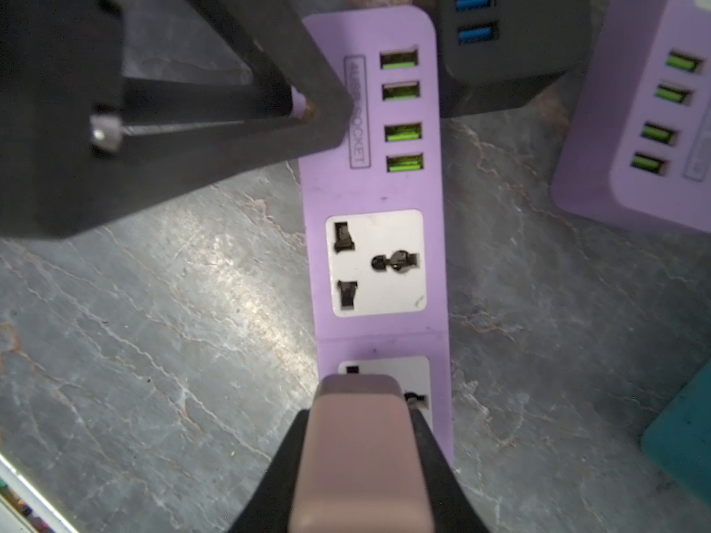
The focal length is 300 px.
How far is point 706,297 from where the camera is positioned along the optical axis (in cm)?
13.7

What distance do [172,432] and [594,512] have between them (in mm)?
212

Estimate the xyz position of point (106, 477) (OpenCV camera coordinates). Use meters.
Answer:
(-0.125, 0.099, 0.154)

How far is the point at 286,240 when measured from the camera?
136 millimetres

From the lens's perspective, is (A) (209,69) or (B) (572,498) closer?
(A) (209,69)

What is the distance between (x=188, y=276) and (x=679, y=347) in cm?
23.0

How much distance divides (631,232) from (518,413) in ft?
0.305

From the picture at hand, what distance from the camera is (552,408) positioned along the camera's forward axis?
0.145 meters

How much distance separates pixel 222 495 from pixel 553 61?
22.3cm

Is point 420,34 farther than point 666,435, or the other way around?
point 666,435

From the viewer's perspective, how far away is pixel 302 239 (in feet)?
0.446

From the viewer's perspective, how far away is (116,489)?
15.5 cm

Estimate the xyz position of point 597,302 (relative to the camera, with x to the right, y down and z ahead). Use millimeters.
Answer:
(111, 15, 138)

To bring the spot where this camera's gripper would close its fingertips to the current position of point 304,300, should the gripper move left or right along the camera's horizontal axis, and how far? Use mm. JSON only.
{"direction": "left", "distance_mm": 22}

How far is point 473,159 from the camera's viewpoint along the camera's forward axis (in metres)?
0.130

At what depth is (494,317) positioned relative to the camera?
0.139 metres

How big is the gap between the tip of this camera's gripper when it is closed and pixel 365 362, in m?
0.022

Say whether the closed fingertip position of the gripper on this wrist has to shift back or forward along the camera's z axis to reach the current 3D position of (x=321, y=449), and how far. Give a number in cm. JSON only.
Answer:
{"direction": "back", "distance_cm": 2.8}

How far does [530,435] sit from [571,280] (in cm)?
7.2

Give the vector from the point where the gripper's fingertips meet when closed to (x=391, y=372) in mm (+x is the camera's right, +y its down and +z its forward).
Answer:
(14, -11, 15)

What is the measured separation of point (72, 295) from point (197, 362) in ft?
0.215

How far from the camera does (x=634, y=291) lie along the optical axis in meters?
0.137

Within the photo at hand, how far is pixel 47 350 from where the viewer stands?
146mm

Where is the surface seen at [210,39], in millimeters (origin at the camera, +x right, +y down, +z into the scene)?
(-62, -91, 125)

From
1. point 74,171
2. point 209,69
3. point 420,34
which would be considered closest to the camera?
point 74,171

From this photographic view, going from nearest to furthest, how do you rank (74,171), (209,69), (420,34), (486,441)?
(74,171)
(420,34)
(209,69)
(486,441)

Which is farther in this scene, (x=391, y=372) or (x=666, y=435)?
(x=666, y=435)
